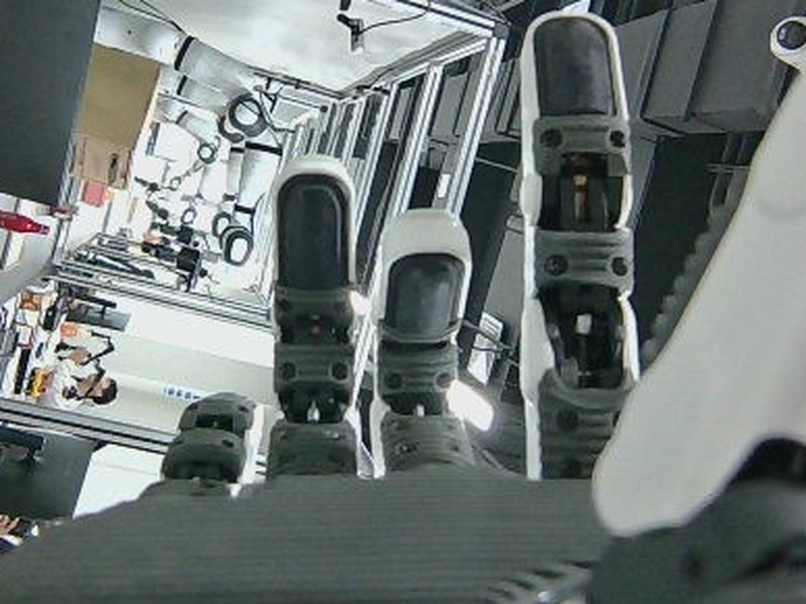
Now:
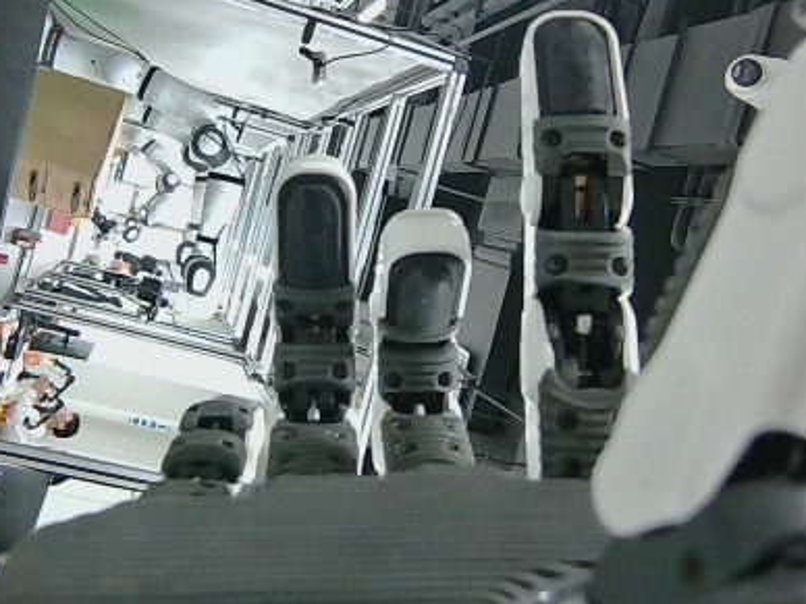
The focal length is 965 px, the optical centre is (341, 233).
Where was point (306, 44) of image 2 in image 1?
[344, 11]
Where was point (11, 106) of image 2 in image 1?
[71, 68]
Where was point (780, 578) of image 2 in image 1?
on the gripper
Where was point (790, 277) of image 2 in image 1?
moved
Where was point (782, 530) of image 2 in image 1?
on the gripper
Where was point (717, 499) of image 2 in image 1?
on the gripper
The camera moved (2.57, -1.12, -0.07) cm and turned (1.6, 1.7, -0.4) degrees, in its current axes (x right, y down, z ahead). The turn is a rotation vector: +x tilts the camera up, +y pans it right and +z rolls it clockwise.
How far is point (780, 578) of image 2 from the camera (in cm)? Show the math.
Match in image 1: it moves with the camera, so can't triangulate
Depth by eye ≈ 7.9 cm
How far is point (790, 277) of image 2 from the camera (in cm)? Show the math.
Match in image 1: it moved, so can't triangulate
Depth by eye ≈ 8.9 cm
